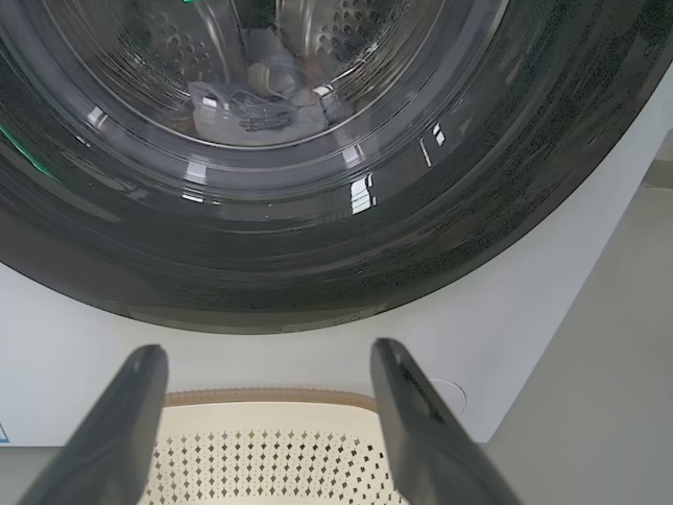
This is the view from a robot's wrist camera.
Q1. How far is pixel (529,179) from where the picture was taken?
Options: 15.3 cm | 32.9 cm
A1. 32.9 cm

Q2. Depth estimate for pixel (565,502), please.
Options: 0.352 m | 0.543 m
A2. 0.543 m

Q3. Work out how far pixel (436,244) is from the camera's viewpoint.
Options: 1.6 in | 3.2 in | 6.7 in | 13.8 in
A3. 13.8 in

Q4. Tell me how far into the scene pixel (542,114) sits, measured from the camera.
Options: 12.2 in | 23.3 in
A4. 12.2 in

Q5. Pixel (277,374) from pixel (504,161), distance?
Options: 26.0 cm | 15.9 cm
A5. 26.0 cm

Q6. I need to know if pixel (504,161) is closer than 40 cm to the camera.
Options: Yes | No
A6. Yes

